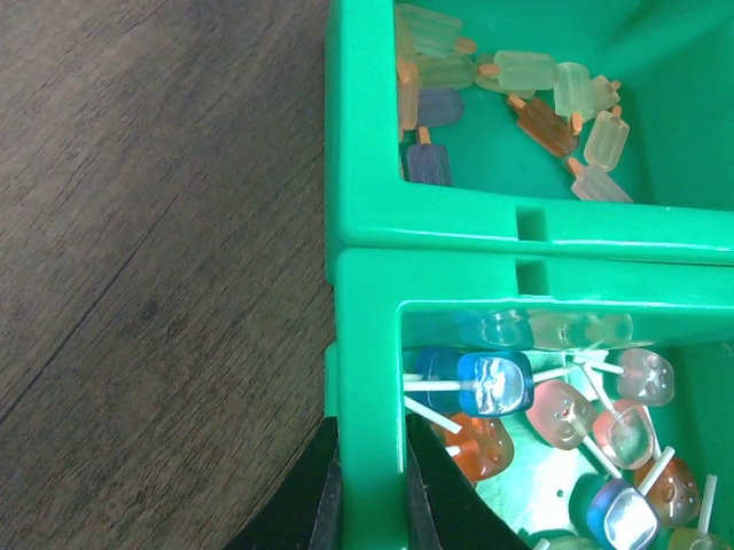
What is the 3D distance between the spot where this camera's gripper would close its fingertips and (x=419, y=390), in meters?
0.04

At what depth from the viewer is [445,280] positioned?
7.6 cm

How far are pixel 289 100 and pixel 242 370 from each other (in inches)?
3.83

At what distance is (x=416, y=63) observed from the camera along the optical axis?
0.551 ft

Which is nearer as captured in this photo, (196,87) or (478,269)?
(478,269)

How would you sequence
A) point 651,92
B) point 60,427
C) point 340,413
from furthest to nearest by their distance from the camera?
point 651,92, point 60,427, point 340,413

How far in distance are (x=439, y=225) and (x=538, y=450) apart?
11.3 centimetres

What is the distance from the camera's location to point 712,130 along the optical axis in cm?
17.2

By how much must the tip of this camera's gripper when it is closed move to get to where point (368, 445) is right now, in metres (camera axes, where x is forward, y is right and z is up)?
(-0.026, -0.001, 0.009)

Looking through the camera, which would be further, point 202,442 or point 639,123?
point 639,123

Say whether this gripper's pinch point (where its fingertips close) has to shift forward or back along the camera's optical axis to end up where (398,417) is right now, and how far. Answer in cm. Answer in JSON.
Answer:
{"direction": "back", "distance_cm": 2.4}

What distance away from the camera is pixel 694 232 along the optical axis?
0.09 m

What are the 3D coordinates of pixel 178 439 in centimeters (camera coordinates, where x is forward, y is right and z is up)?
(13.0, -5.6, -4.7)

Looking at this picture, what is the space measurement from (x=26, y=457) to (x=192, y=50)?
0.14m

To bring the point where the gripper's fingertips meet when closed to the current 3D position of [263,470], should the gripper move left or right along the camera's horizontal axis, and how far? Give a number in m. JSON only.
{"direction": "left", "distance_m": 0.033}

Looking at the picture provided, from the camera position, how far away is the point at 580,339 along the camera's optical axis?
13.0 centimetres

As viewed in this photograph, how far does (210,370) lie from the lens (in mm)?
136

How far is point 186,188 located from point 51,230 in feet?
0.13

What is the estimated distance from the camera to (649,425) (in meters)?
0.16

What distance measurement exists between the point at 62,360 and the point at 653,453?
19.5 cm

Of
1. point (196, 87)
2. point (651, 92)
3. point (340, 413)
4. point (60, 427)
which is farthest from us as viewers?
point (651, 92)

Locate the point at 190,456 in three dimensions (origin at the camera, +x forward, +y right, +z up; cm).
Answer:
(13.0, -5.3, -5.2)

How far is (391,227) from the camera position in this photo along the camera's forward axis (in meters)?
0.07

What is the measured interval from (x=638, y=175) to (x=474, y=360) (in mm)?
124

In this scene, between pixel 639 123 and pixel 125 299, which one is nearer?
pixel 125 299

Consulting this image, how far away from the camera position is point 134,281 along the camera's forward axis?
13.6 centimetres

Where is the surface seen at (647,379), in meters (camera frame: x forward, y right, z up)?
(0.163, 0.101, -0.037)
